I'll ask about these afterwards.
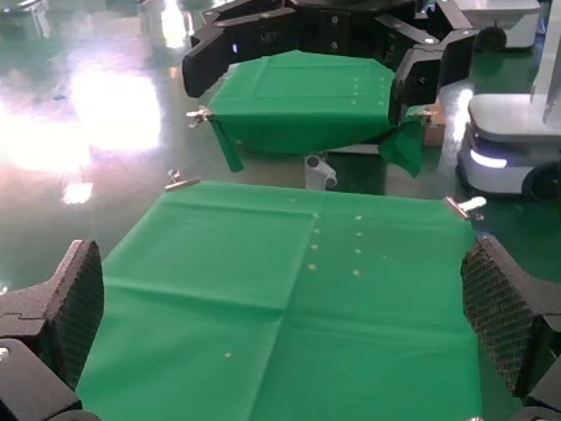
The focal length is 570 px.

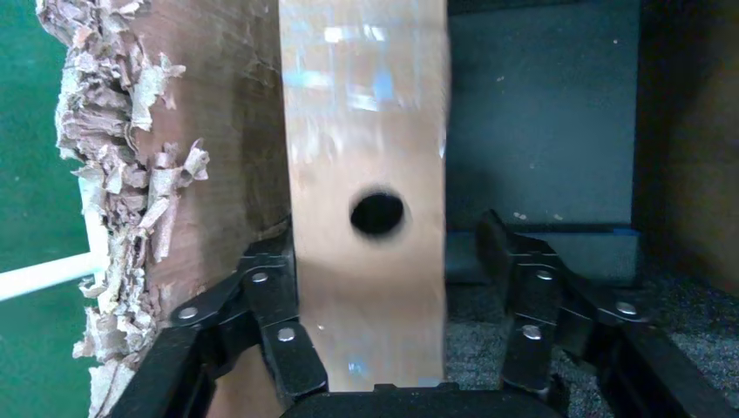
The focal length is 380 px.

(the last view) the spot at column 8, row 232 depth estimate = 0.35m.
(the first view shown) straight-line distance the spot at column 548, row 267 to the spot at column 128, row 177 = 1.80m.
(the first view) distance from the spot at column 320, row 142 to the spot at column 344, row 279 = 0.69m.
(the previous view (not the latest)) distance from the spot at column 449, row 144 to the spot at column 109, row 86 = 2.16m.
